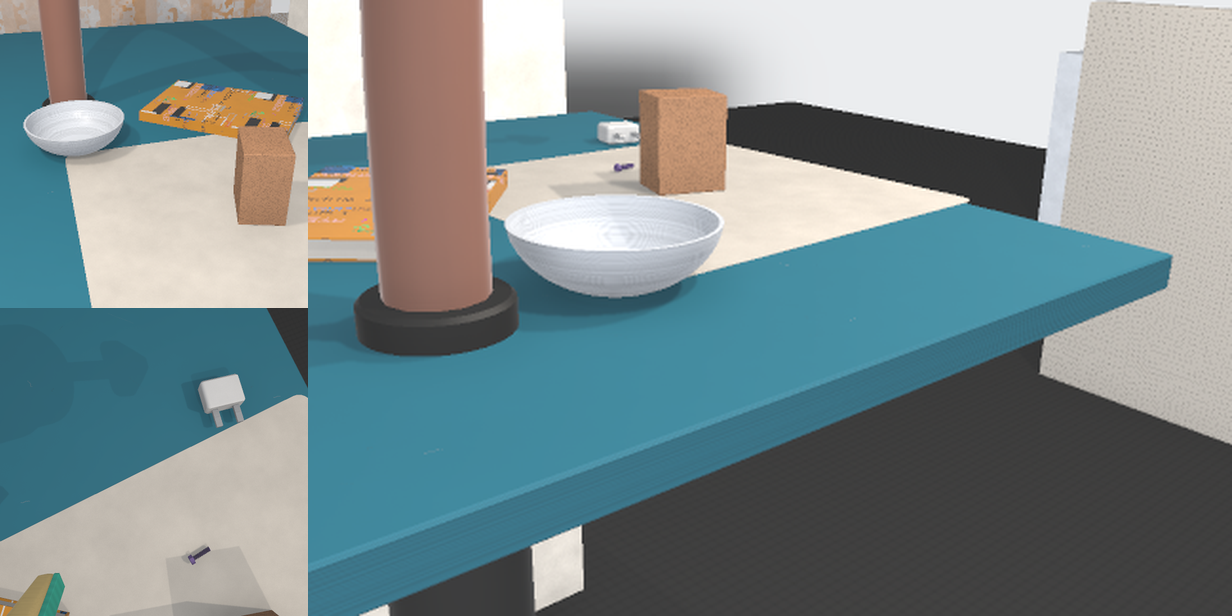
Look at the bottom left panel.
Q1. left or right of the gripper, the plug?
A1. Right

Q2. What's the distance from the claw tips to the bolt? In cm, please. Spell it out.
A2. Nineteen centimetres

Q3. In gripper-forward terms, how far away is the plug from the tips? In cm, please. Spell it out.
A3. Twenty-two centimetres

